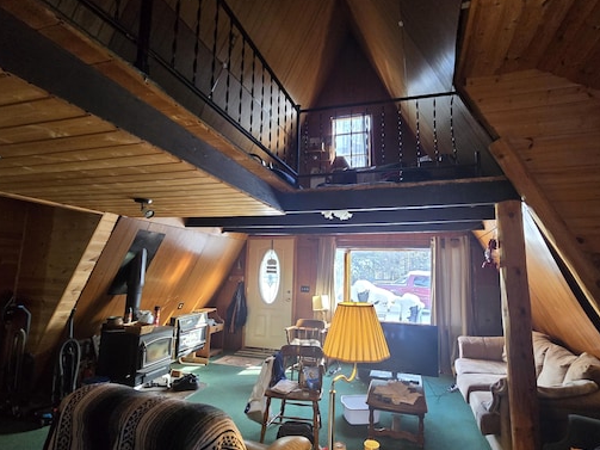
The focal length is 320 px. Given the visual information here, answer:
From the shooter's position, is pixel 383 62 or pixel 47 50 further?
pixel 383 62

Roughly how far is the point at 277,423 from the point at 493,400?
203 cm

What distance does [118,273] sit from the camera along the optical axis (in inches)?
169

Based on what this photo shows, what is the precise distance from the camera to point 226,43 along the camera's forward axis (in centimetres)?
383

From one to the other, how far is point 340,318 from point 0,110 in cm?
166

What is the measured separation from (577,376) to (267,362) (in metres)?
2.69

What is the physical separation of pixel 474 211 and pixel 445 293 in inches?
86.0

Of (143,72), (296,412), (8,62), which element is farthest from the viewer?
(296,412)

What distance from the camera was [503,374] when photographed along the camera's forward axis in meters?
3.53

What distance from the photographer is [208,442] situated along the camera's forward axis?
3.77ft

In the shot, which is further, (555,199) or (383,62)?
(383,62)

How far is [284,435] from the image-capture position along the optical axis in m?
2.62

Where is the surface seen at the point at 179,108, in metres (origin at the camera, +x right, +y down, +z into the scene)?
(-0.60, -0.58, 1.65)

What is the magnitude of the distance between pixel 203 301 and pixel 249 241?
59.7 inches

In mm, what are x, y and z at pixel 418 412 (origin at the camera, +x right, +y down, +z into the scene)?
(1092, 1726, 2766)

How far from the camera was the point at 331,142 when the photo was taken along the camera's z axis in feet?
21.5

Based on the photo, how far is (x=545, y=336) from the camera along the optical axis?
12.8 ft

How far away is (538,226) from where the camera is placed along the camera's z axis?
2.24 meters

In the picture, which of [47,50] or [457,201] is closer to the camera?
[47,50]

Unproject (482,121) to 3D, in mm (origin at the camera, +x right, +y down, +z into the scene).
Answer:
(1191, -669, 2021)

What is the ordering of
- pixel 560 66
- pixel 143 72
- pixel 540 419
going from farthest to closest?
pixel 540 419 > pixel 560 66 > pixel 143 72

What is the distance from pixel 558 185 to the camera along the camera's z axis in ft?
6.44

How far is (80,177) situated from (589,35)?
3024mm
